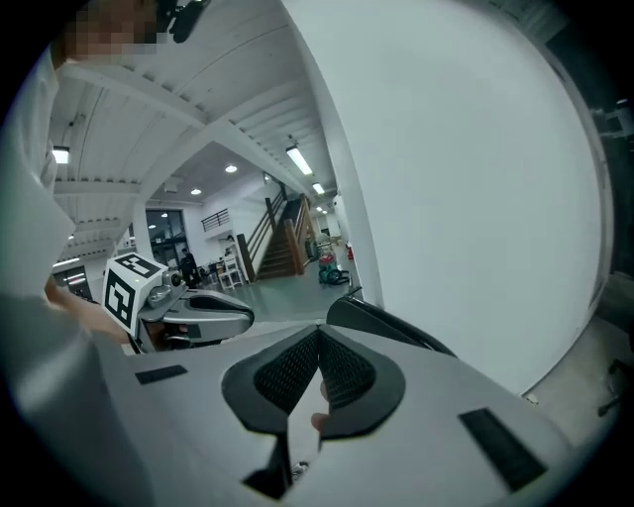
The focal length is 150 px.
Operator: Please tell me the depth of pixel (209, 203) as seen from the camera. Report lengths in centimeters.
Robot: 504.5
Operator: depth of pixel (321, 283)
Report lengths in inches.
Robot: 98.8
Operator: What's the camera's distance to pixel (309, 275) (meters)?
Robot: 3.172
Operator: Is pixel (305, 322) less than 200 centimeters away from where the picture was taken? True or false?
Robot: True
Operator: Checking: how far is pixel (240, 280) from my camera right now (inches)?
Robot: 145.3
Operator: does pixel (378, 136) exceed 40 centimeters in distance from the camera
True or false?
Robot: False
